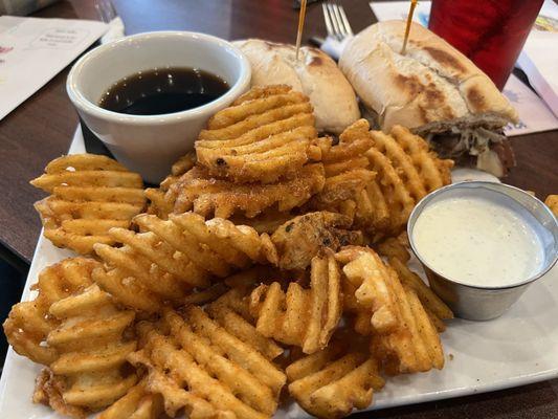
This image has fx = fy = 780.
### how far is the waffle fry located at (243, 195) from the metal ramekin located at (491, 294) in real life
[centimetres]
around 11.4 centimetres

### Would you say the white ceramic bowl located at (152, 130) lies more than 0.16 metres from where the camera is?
yep

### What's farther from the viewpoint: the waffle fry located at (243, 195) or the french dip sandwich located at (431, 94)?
the french dip sandwich

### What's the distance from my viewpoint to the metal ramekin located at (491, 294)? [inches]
around 13.0 inches

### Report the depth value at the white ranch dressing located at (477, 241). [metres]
around 0.348 metres

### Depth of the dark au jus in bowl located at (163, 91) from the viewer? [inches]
around 16.6 inches

